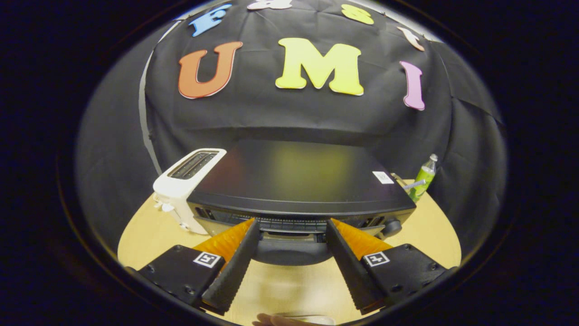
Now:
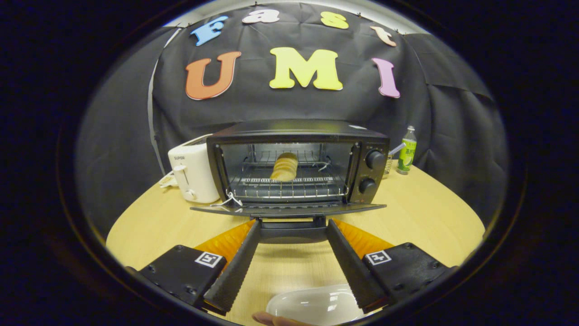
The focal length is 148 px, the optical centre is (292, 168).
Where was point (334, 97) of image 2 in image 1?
[351, 104]
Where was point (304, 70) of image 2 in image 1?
[319, 67]
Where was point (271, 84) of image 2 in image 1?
[278, 83]
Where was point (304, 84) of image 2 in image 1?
[317, 85]
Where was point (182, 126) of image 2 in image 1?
[175, 127]
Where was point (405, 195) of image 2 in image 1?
[408, 235]
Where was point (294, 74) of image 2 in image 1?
[306, 71]
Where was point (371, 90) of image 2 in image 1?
[395, 99]
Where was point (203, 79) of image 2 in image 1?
[198, 75]
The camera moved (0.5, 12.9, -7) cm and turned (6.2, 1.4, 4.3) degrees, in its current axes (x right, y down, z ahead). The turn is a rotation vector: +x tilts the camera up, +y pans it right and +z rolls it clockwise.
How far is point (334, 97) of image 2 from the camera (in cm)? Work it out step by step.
In image 1: (351, 104)
Lens distortion: too large to triangulate
Estimated depth ≈ 58.4 cm
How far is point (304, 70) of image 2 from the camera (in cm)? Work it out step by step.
In image 1: (319, 67)
Lens distortion: too large to triangulate
Estimated depth ≈ 54.3 cm
